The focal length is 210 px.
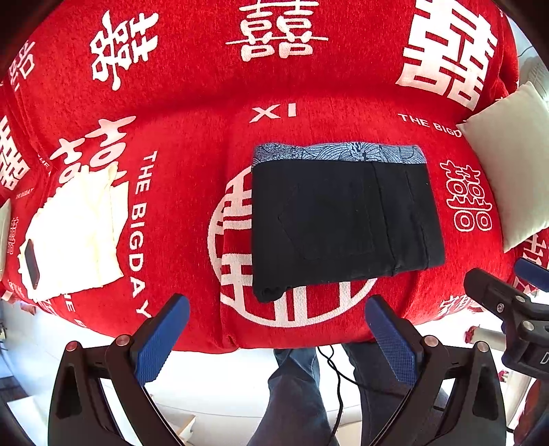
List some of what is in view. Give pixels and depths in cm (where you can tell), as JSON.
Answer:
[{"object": "cream cloth", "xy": [75, 236]}, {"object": "red sofa cover", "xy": [192, 144], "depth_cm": 37.5}, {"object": "dark phone", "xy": [32, 264]}]

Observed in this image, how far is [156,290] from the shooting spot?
29.9cm

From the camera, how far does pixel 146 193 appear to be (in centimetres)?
33.5

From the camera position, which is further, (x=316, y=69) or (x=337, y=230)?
(x=316, y=69)

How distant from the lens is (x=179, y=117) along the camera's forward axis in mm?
394

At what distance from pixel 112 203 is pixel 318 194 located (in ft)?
1.255

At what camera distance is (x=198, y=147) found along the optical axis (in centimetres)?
37.5

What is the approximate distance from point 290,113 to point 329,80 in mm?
117

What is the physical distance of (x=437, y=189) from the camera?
1.046 ft

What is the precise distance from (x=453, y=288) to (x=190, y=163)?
55.9cm

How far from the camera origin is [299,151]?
0.261 m

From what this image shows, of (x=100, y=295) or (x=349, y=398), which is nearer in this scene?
(x=100, y=295)

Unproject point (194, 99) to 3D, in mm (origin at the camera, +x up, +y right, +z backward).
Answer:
(291, -178, -370)

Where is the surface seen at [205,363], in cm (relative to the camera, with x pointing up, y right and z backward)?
(-52.4, -28.6, -70.5)

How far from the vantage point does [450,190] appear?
31.8 centimetres

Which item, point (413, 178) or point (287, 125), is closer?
point (413, 178)

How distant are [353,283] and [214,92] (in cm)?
44.9

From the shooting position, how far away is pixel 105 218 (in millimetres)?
314
